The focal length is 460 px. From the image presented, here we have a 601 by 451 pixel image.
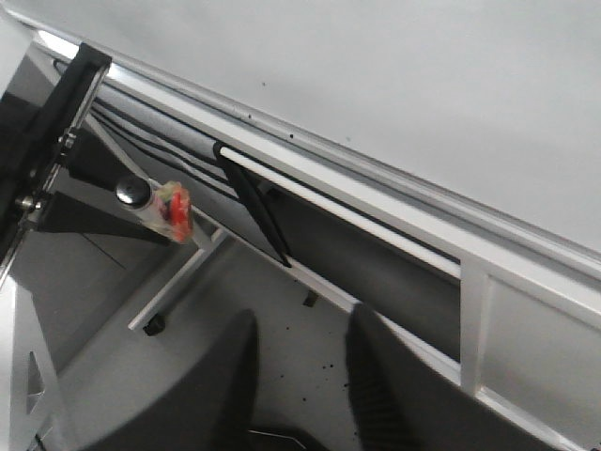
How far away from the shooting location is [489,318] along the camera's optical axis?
1.251 ft

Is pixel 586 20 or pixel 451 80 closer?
pixel 586 20

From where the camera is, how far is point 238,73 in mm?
338

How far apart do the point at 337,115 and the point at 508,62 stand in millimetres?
123

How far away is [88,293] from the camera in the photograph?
125.2cm

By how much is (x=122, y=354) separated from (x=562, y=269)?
1.270 meters

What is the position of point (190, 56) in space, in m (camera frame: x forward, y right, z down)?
(0.369, -0.091, -0.127)

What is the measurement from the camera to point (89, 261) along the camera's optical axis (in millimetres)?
1196

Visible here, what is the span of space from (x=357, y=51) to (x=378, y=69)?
0.015m

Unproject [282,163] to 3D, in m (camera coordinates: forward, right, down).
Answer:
(0.407, -0.020, -0.046)

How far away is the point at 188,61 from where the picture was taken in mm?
378

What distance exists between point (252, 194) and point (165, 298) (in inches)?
30.58

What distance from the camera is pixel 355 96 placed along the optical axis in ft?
0.877

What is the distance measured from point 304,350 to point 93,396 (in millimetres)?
601

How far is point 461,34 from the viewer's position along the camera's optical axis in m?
0.191

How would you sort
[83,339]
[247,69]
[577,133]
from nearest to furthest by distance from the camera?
[577,133] < [247,69] < [83,339]

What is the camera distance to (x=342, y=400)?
1.063 m

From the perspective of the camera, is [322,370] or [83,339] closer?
[322,370]

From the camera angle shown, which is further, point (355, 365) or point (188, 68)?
point (188, 68)

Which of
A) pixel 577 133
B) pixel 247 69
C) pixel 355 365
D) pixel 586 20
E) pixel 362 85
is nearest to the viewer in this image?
pixel 355 365

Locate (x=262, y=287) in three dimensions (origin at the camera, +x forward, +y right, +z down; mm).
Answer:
(1285, -117, 202)

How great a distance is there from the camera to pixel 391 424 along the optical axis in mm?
72

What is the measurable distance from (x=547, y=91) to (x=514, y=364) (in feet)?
1.060
